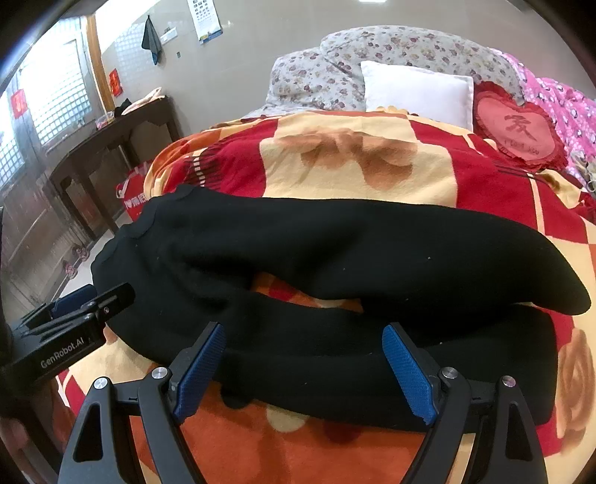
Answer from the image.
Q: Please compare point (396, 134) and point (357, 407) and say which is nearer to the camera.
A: point (357, 407)
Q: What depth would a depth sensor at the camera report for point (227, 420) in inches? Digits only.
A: 5.2
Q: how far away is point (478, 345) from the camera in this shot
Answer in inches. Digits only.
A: 4.4
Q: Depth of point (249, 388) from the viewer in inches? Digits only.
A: 5.1
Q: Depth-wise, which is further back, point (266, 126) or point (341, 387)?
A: point (266, 126)
